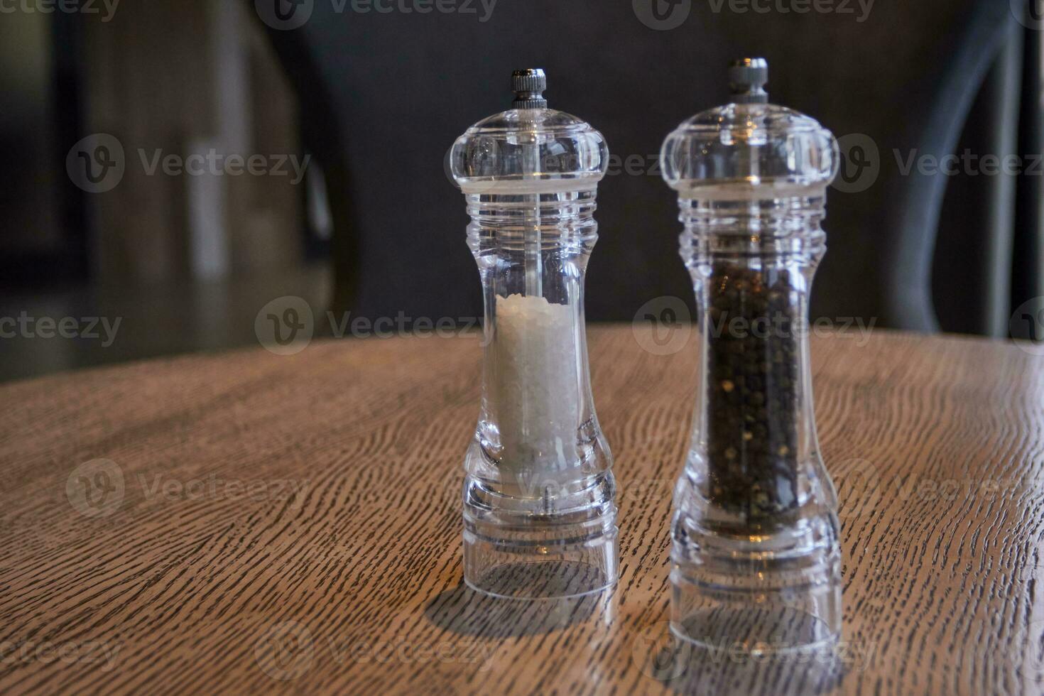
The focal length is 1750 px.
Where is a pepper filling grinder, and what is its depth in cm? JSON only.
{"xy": [753, 380], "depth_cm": 49.3}
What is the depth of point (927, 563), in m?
0.56
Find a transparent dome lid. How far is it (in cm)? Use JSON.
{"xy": [750, 146], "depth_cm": 47.8}
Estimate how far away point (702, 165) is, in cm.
48.1
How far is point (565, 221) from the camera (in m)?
0.55
